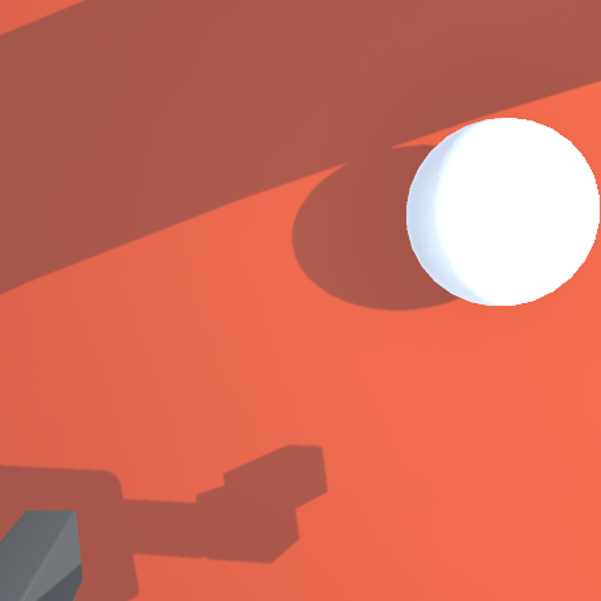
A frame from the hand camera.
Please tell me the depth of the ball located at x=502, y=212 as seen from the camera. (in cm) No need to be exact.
That's 14 cm.
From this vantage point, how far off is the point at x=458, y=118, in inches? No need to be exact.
Roughly 8 in from the viewpoint.
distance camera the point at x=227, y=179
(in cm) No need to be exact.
21 cm or so.
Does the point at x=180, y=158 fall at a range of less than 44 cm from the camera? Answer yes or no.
yes
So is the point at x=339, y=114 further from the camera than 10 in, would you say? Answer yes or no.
no
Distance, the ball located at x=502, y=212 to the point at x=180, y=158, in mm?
The distance is about 115 mm.
